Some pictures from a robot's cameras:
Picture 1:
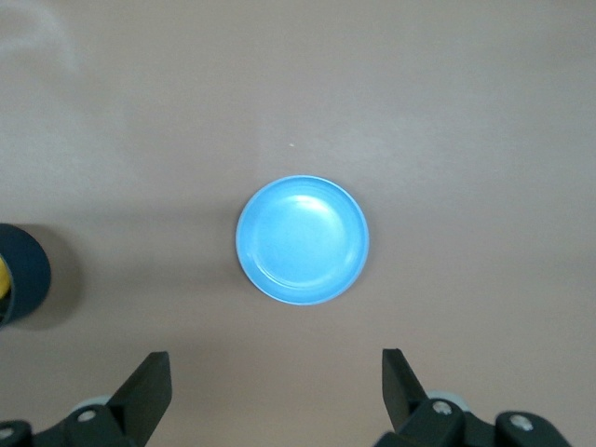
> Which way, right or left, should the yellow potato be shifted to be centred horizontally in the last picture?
right
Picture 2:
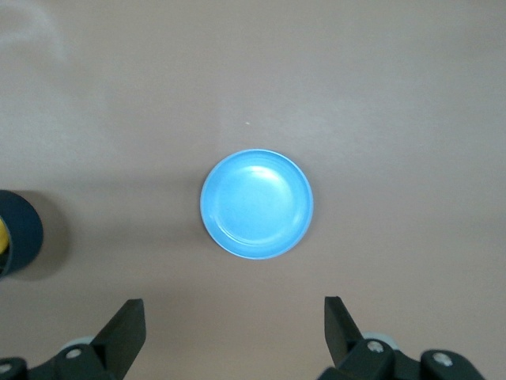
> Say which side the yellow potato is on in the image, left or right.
left
